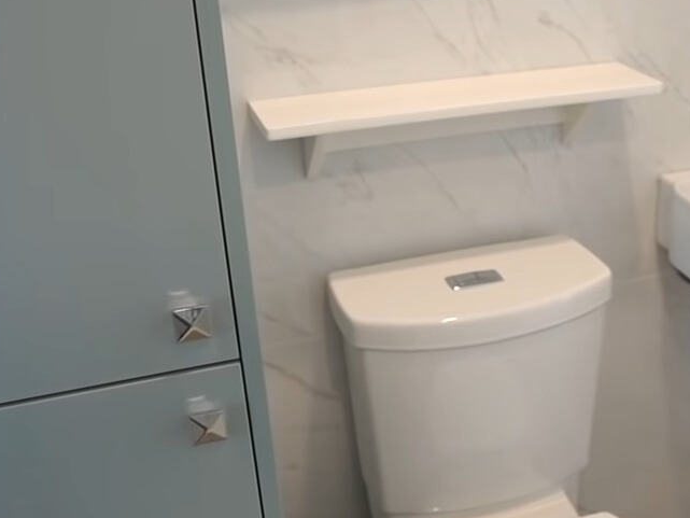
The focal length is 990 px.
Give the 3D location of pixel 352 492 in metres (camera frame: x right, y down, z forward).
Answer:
(0.02, 0.39, 1.64)

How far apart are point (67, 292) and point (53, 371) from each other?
73mm

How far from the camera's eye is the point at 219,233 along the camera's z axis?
86cm

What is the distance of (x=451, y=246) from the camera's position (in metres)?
1.51

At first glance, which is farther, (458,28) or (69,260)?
(458,28)

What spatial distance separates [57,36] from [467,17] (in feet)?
2.42

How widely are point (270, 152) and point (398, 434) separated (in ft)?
1.40

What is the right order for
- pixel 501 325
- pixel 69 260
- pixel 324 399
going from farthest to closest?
pixel 324 399, pixel 501 325, pixel 69 260

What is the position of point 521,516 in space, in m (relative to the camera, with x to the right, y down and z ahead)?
(0.27, 0.39, 1.44)

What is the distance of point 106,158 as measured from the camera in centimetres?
82

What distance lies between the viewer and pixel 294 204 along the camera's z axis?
1423 millimetres

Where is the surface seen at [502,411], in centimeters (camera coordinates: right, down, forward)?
(22, 22, 136)

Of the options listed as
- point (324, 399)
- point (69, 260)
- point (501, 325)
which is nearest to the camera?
point (69, 260)

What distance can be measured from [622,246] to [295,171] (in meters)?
0.56

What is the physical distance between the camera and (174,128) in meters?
0.83

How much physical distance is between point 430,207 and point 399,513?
1.50 feet

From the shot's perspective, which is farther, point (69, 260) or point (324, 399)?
point (324, 399)

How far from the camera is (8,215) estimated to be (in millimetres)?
826

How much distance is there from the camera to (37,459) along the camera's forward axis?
2.95 ft

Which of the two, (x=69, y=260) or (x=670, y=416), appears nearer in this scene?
(x=69, y=260)

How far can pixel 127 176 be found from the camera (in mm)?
832

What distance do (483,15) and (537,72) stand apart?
11cm

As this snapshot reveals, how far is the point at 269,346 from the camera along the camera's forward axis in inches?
58.8
